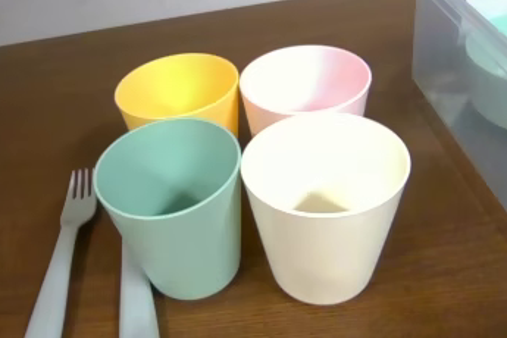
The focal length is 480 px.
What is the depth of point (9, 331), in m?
0.29
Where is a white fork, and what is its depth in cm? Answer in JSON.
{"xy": [44, 328], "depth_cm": 27.2}
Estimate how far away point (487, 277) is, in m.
0.26
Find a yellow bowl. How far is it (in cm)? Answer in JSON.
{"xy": [184, 84], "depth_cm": 33.0}
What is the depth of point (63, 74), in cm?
52.2
